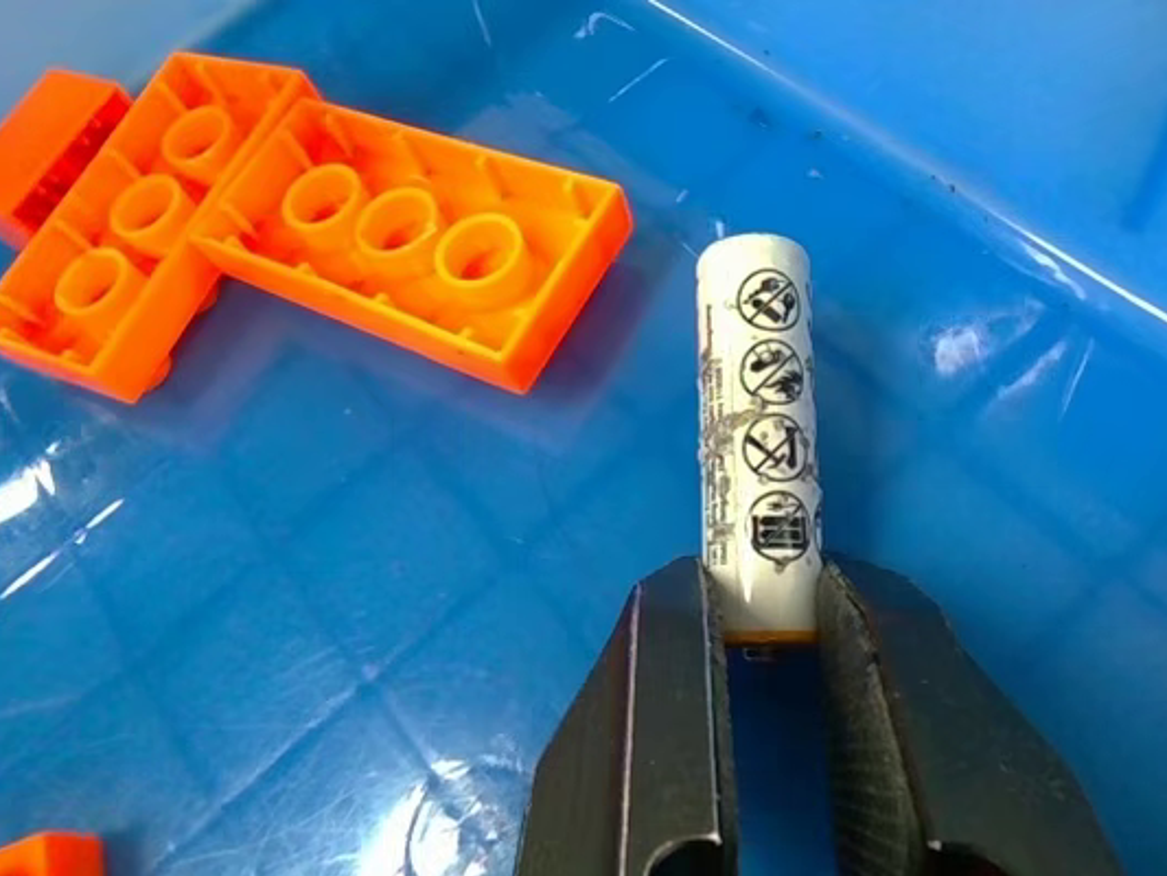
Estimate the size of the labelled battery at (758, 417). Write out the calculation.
Physical span: about 4.9 cm
Endpoints: (754, 235), (765, 642)
Span in the image = sqrt((765 - 754)^2 + (642 - 235)^2) = 407 px
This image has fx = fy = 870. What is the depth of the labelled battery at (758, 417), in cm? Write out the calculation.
Distance = focal length * physical span / span in the image = 870 * 4.9 / 407 = 10.5 cm
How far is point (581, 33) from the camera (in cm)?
15.4
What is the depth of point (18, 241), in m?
0.153
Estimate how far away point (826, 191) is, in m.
0.130
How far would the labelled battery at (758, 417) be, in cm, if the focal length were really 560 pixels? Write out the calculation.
Distance = focal length * physical span / span in the image = 560 * 4.9 / 407 = 6.7 cm
